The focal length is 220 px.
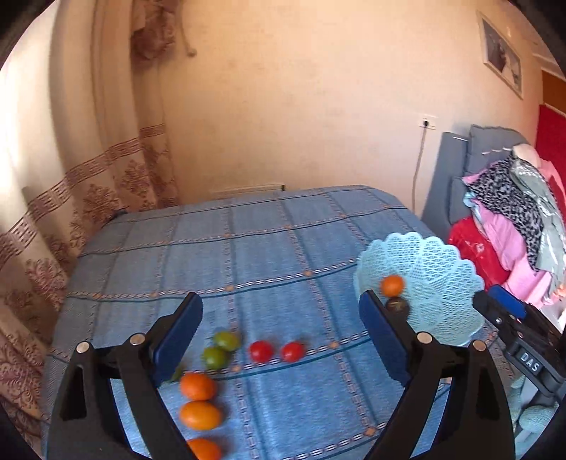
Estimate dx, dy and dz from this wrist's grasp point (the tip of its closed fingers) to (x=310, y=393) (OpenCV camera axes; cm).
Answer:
(3.5, 15.0, 7.0)

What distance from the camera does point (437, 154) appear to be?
3.876 feet

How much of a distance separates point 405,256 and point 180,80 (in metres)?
1.117

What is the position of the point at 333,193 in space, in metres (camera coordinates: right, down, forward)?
(0.141, -0.108, 0.565)

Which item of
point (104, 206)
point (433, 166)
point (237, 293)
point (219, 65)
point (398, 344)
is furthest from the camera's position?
point (433, 166)

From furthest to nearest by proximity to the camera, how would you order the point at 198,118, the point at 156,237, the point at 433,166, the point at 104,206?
1. the point at 433,166
2. the point at 198,118
3. the point at 104,206
4. the point at 156,237

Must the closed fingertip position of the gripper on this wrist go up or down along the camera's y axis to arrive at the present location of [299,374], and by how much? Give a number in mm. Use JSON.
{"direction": "down", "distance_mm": 134}

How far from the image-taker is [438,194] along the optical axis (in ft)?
4.150

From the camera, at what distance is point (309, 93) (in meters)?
0.911

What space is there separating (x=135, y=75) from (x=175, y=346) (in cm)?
110.1

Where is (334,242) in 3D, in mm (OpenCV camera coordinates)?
(103, 17, 403)

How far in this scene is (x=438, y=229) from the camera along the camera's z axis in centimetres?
131.8

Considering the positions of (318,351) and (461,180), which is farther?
(461,180)

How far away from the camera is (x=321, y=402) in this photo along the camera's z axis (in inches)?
7.48

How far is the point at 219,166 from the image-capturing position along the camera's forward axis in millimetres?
1070

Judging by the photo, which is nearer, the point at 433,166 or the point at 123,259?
the point at 123,259

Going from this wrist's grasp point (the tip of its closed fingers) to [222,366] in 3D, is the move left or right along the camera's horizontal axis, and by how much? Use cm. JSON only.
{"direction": "left", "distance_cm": 6.8}

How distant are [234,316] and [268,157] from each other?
94.9 cm

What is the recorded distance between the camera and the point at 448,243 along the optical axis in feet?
3.868

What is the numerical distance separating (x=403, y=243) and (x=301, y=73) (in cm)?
95.0

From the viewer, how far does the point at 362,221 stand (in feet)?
1.476

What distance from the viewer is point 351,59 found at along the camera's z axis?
0.809 meters

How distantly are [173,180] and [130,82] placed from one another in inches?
24.05

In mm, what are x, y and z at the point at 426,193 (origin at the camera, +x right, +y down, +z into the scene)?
(1120, -312, 1372)

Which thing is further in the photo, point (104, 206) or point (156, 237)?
point (104, 206)

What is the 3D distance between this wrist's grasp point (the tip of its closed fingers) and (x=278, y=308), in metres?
0.184

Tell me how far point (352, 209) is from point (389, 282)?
0.811 feet
